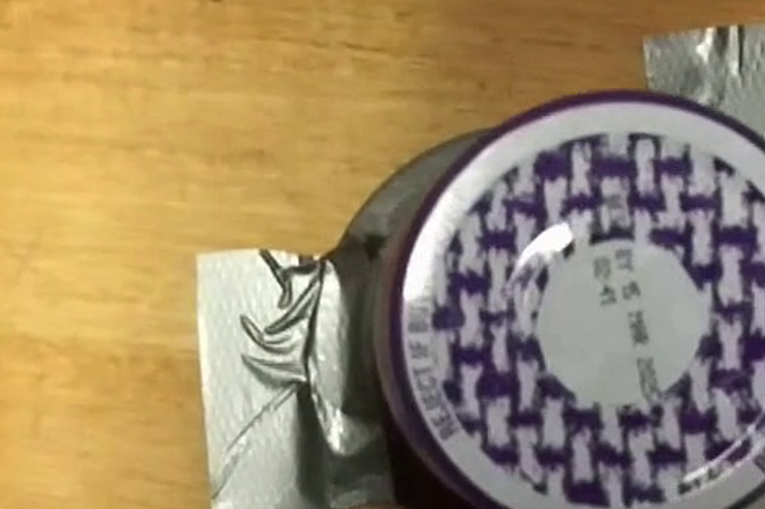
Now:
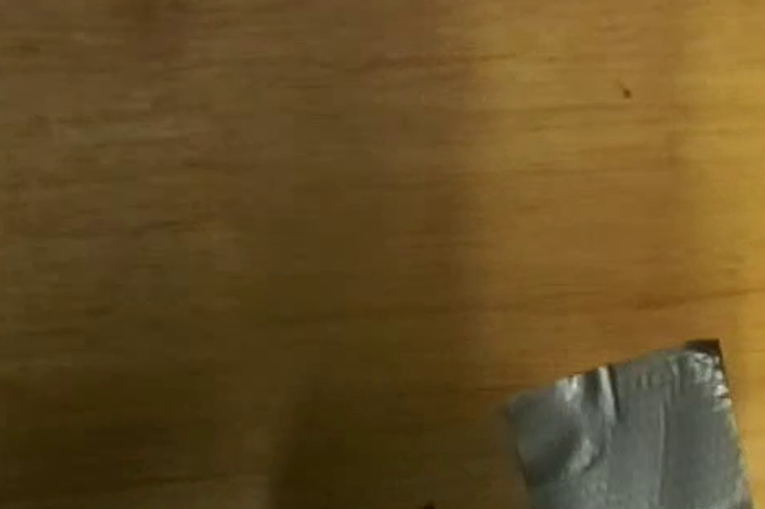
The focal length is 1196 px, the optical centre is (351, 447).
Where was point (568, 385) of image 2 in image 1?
[700, 35]
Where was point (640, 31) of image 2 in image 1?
out of view
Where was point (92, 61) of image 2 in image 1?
out of view
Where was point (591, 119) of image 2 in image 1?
out of view
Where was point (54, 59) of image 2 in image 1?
out of view
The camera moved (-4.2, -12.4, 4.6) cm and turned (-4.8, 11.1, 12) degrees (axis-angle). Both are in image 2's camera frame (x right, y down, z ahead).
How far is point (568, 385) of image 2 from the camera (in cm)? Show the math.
Same point in image 1: (700, 35)
Lens distortion: small
With the camera's turn undone = (700, 35) rotated by (4.8, -11.1, -12) degrees = (366, -106)
Shift in y = -106 - 385 = -491 px
Pixels from centre = -106 - 447 = -553 px
Depth = (focal length · move down - pixels from centre · move ahead) / shift = (1196 · (-12.4) - (-553) · 4.6) / (-491) = (-14830.4 - (-2543.8)) / (-491) = -12286.6 / (-491) = 25.0 cm
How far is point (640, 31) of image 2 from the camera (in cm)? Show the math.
Same point in image 1: out of view, so can't triangulate
Estimated depth ≈ 24.4 cm
